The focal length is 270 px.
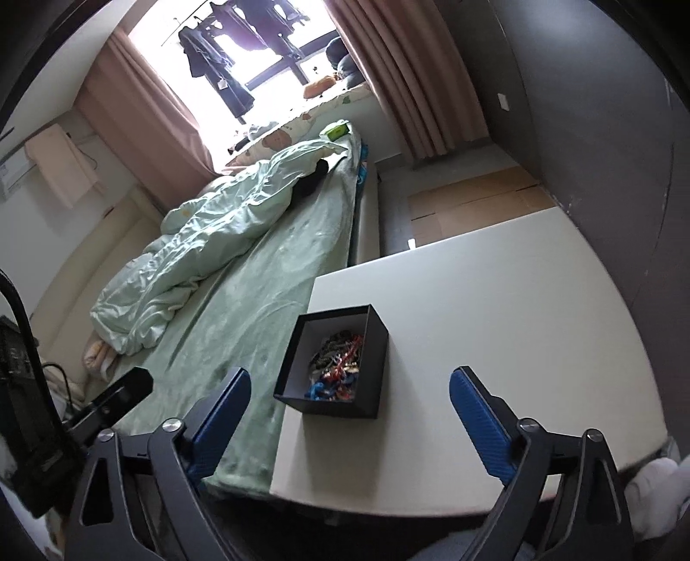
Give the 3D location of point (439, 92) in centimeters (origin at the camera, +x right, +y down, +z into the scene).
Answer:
(50.9, -114.8, 109.1)

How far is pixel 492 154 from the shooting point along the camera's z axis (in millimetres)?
1209

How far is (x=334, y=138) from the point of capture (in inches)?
44.41

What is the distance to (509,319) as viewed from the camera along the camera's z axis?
245mm

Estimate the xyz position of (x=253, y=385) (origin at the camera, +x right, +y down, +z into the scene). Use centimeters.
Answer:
(-14.3, 13.1, 36.7)

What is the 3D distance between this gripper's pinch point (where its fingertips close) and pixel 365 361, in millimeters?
125

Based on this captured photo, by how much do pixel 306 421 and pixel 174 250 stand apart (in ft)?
3.341

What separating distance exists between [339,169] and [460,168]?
822 millimetres

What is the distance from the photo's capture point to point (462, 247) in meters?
0.342

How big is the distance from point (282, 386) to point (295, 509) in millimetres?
237

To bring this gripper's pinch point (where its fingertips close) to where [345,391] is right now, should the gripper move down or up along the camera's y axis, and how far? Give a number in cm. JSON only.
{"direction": "down", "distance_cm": 6.0}

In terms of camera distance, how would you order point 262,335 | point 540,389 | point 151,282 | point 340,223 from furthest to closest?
point 151,282 > point 340,223 > point 262,335 > point 540,389

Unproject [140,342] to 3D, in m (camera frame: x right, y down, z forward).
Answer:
(-0.740, 0.160, 0.723)

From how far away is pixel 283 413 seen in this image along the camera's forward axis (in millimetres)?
318

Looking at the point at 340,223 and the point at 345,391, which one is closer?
the point at 345,391

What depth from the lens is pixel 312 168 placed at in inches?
30.18

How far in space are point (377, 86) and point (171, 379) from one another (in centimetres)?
157.6

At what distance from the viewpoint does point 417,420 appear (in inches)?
9.15

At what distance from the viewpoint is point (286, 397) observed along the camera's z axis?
253 millimetres

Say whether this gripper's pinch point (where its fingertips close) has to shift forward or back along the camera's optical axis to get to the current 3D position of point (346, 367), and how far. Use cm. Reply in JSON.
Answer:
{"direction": "forward", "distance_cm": 13.8}

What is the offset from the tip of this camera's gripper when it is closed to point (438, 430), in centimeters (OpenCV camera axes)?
(8.3, 8.7, 8.5)

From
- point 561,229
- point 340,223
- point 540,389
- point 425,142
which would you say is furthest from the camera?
point 425,142

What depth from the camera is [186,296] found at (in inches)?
30.13

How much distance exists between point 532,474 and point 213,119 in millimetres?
2762

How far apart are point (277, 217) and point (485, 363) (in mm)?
674

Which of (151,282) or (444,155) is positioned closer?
(151,282)

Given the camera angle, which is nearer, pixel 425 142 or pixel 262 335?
pixel 262 335
